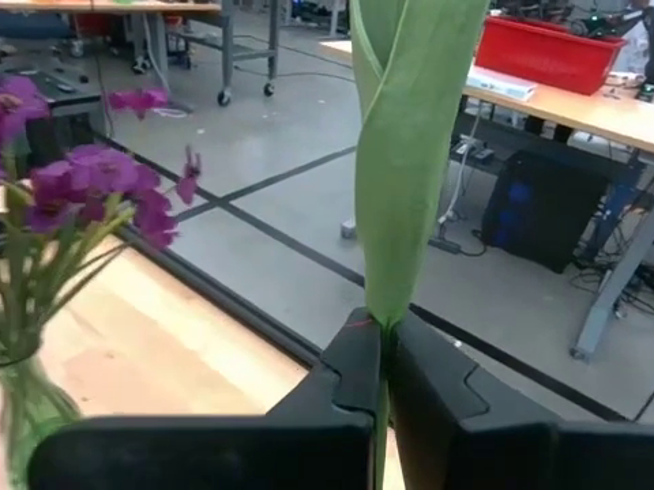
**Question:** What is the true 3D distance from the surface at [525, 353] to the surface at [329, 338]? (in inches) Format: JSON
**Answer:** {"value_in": 31}

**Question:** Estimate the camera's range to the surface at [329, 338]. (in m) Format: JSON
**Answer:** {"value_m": 1.65}

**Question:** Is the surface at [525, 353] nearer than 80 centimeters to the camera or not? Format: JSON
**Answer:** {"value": false}

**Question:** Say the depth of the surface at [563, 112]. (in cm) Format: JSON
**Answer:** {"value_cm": 150}

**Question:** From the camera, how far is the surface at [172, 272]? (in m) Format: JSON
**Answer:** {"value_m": 0.58}

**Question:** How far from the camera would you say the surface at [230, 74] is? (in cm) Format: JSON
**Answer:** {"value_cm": 363}

